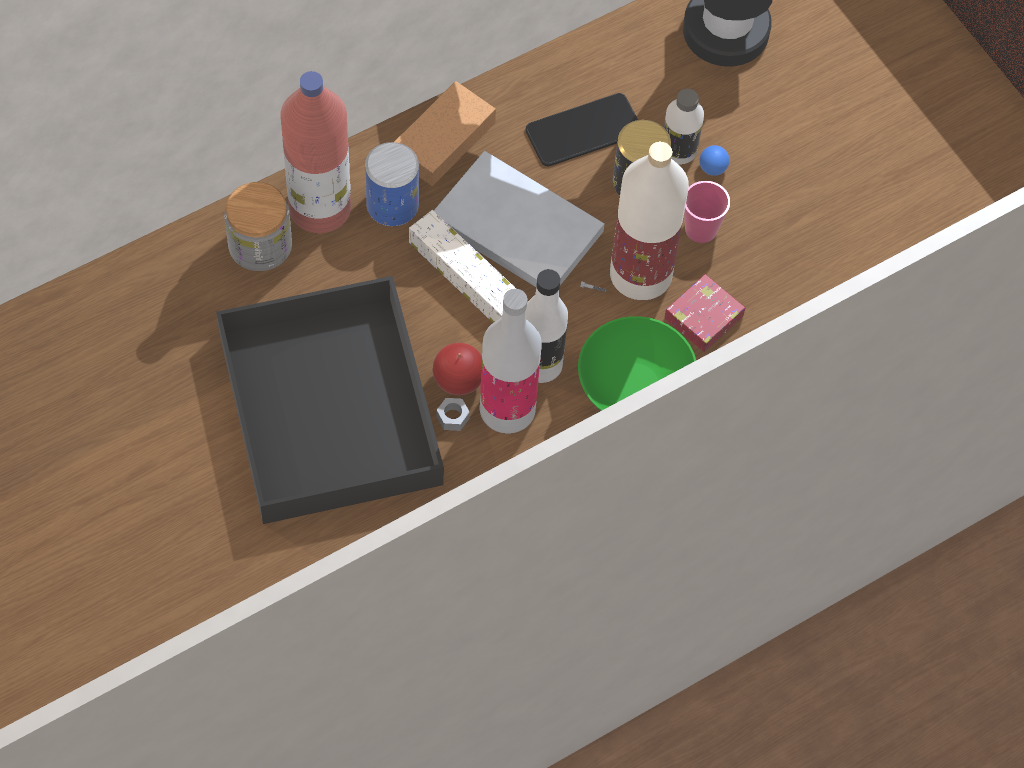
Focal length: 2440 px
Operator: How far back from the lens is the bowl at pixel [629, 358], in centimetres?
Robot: 335 cm
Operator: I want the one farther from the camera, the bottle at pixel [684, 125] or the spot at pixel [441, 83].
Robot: the spot at pixel [441, 83]
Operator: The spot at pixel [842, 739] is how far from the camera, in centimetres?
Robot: 397 cm
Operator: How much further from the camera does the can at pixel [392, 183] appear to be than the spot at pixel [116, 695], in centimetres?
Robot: 63 cm
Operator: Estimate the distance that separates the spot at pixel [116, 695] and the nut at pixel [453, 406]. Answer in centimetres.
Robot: 76 cm
